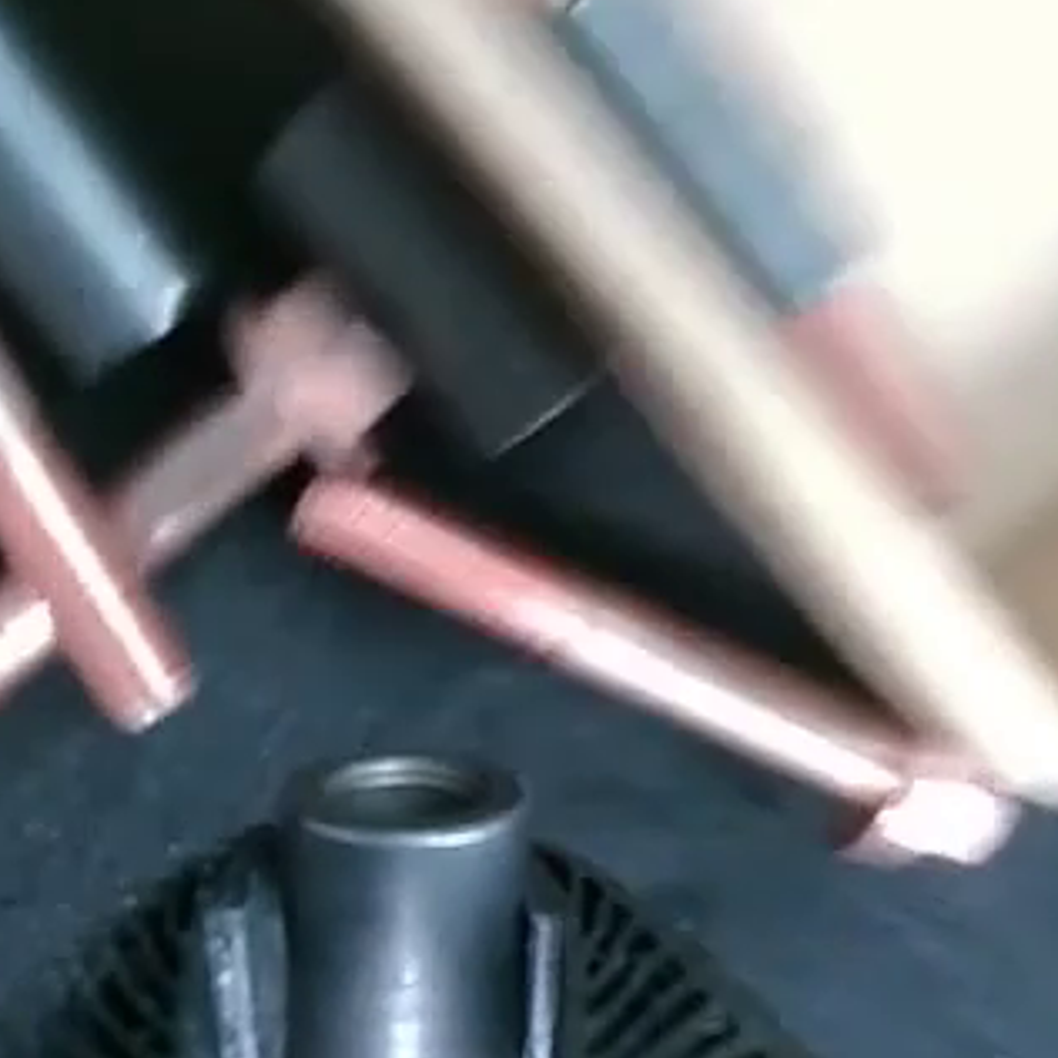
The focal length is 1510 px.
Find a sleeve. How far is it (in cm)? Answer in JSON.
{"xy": [403, 999], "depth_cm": 11.9}
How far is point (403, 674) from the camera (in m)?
0.172
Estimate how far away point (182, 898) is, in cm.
11.9
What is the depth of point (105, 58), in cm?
15.5
